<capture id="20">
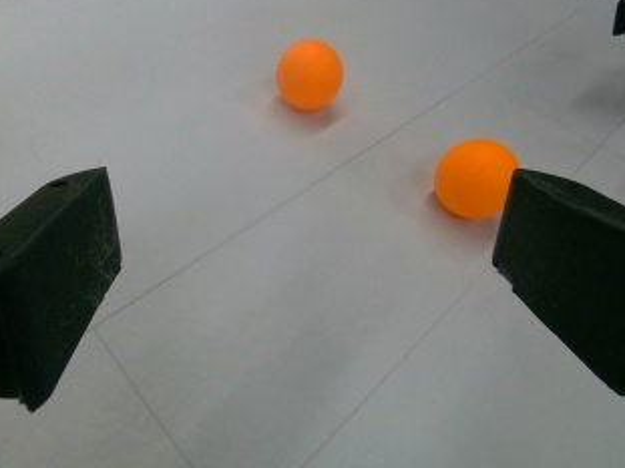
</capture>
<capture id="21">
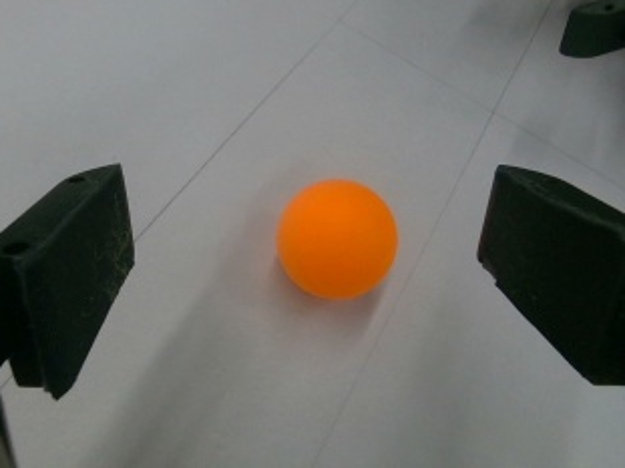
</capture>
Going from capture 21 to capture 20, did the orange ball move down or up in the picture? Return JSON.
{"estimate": "up"}
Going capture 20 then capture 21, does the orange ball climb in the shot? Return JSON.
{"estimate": "no"}
